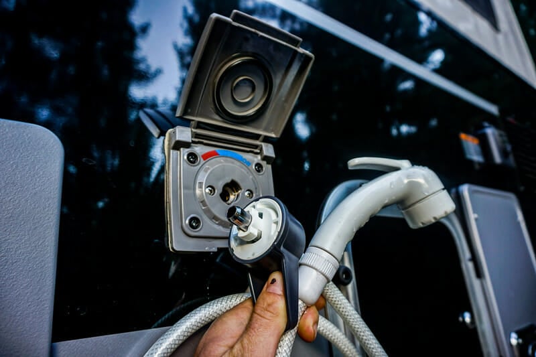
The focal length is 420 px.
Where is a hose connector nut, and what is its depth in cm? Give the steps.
Location: (315, 273)
Edges: (306, 303), (323, 249)
Span in the image = √((323 − 306)² + (303 − 249)²) = 57 px
True span ≈ 4.5 cm
Distance from the camera = focal length × true span / span in the image = 420 × 4.5 / 57 = 33.2 cm
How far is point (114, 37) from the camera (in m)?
0.426
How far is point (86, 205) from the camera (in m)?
0.368
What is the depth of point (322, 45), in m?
0.624
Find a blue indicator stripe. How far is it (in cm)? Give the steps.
Location: (233, 156)
Edges: (216, 150), (250, 163)
Span in the image = √((250 − 216)² + (163 − 150)²) = 36 px
True span ≈ 3.8 cm
Distance from the camera = focal length × true span / span in the image = 420 × 3.8 / 36 = 44.3 cm
